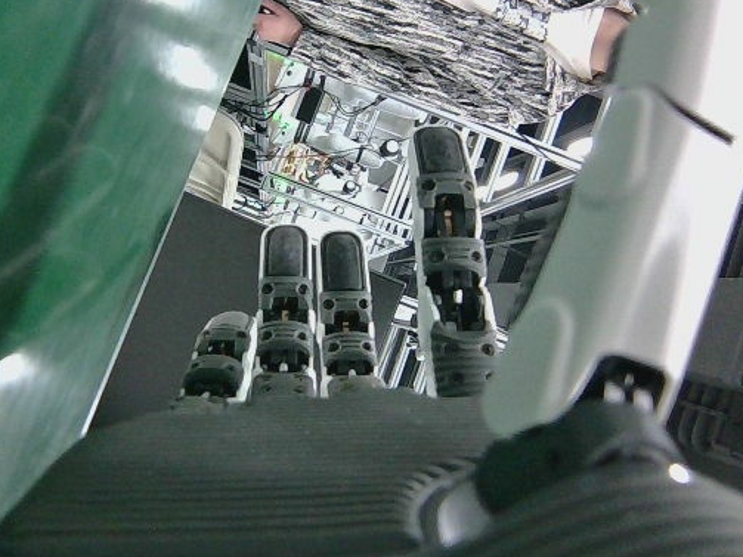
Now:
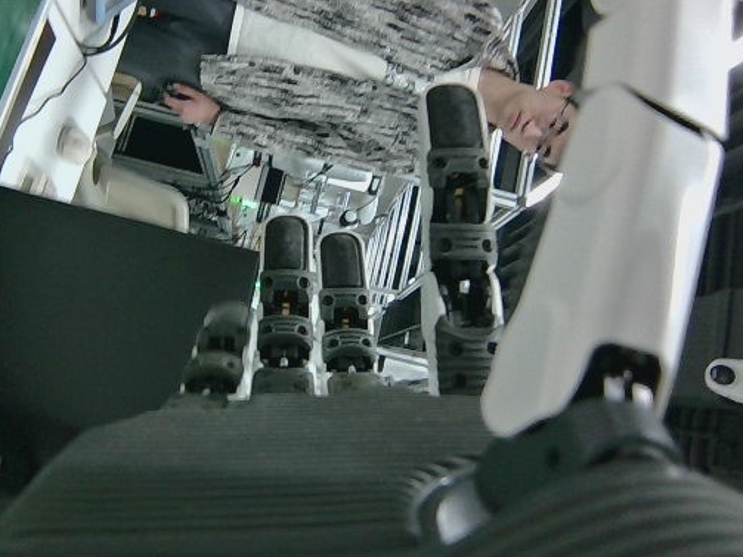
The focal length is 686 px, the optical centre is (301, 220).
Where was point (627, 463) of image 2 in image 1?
on the gripper
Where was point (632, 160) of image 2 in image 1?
moved
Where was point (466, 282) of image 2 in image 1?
moved
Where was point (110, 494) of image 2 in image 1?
on the gripper
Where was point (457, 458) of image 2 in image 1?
on the gripper
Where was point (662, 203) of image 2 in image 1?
moved
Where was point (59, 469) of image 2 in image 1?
on the gripper
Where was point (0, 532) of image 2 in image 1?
on the gripper
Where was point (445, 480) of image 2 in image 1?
on the gripper
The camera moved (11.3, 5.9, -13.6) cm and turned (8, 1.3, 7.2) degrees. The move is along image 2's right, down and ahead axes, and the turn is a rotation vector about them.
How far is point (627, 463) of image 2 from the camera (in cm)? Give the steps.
Same point in image 1: it moves with the camera, so can't triangulate
Depth ≈ 8.0 cm
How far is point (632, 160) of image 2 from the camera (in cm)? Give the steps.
Same point in image 1: it moved, so can't triangulate
Depth ≈ 9.2 cm
